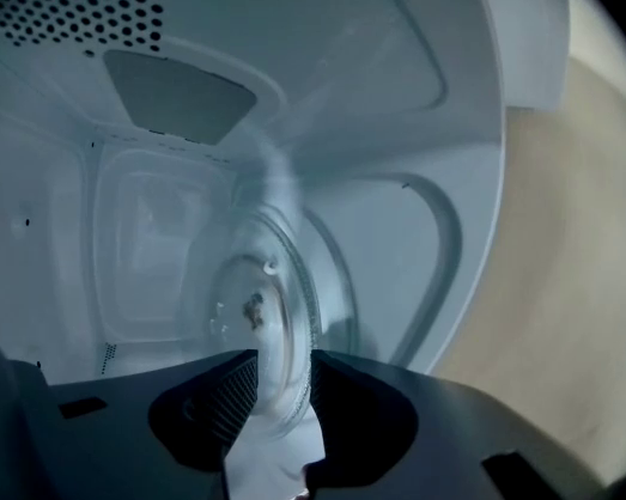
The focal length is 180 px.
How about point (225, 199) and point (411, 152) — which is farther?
point (225, 199)

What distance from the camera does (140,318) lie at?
18.1 centimetres

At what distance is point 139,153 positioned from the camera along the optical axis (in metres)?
0.136

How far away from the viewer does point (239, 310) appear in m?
0.178

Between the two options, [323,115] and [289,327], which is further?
[289,327]

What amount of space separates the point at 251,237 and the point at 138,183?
0.161 m

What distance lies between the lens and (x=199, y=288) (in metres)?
0.223

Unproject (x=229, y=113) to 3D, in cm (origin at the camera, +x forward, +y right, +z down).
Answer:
(8.2, -4.4, -7.9)

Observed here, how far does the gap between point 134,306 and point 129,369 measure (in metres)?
0.093

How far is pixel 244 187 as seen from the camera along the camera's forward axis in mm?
194

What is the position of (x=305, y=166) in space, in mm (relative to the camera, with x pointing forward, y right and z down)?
(124, -4, -59)

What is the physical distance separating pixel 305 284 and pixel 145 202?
0.220 m

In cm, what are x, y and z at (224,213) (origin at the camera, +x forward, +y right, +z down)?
(21.7, -11.4, -5.0)

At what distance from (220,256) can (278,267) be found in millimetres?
120

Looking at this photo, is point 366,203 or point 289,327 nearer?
point 366,203

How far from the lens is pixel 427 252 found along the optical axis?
0.210 ft

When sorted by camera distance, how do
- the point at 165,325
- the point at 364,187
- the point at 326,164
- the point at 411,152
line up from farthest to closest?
1. the point at 165,325
2. the point at 326,164
3. the point at 364,187
4. the point at 411,152

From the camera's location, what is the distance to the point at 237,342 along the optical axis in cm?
17.8

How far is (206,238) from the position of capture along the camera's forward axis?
0.219 metres

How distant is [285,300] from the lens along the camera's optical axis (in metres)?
0.129

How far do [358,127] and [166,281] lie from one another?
27.5 centimetres

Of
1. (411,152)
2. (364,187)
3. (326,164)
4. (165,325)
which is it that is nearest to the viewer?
(411,152)

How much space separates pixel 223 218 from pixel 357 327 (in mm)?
209
